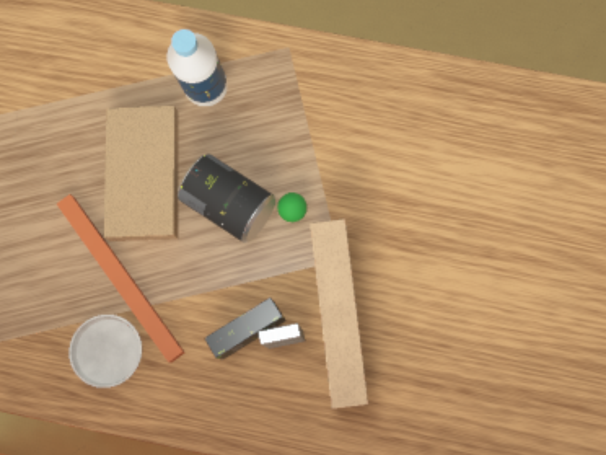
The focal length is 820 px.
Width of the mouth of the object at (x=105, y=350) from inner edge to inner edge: 90 mm
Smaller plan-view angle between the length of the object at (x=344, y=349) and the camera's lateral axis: 84 degrees
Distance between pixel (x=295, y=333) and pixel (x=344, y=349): 62 mm
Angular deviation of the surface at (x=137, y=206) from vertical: 90 degrees
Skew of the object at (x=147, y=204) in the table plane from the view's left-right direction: 89 degrees
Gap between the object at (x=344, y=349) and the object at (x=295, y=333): 27 mm
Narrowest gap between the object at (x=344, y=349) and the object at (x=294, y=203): 26 mm
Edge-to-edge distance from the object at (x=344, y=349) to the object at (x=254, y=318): 49 mm
